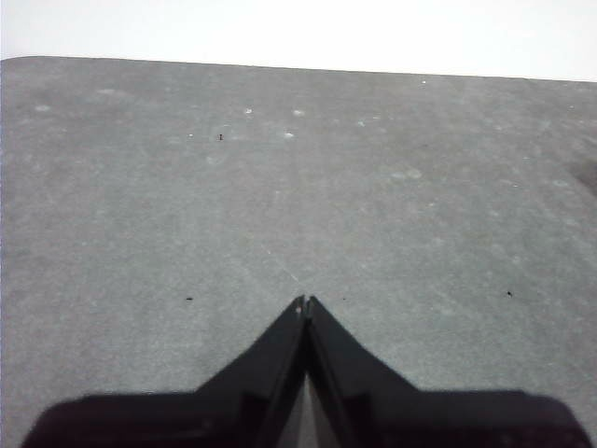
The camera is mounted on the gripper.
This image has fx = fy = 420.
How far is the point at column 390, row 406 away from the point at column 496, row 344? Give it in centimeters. 24.0 cm
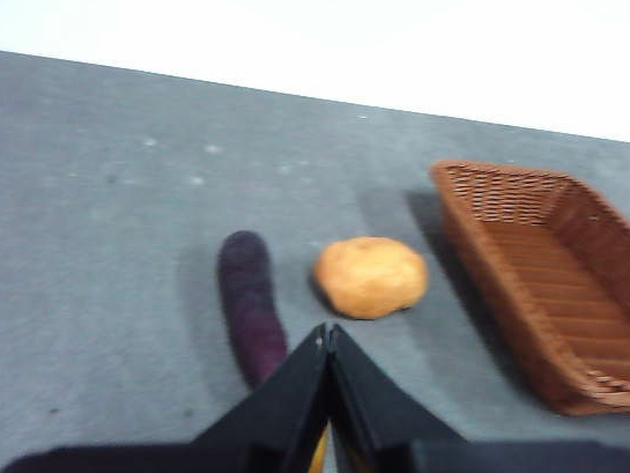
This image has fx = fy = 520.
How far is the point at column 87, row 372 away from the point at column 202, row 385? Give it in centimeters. 6.9 cm
